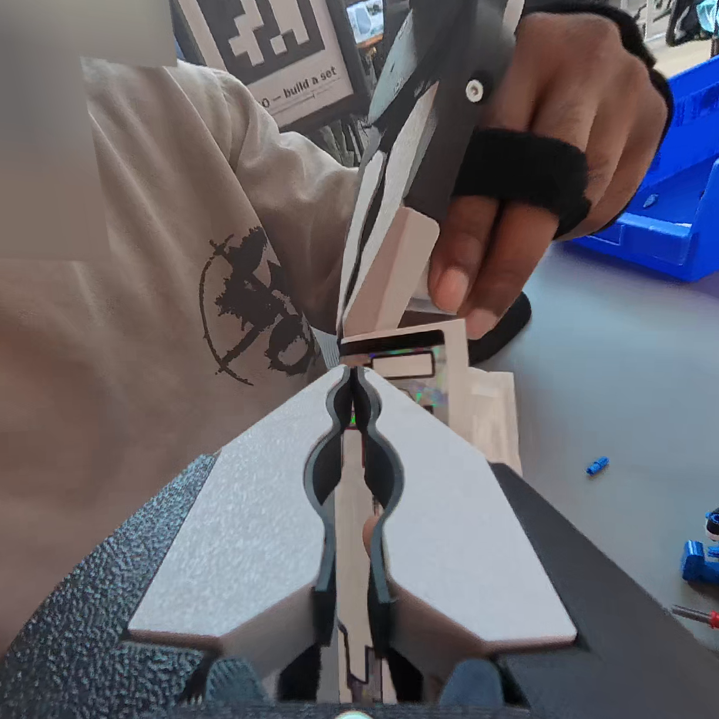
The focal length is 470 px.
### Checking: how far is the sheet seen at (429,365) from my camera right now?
0.155 meters

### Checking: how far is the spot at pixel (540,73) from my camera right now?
0.171 meters

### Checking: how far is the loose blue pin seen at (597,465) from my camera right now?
0.287 meters

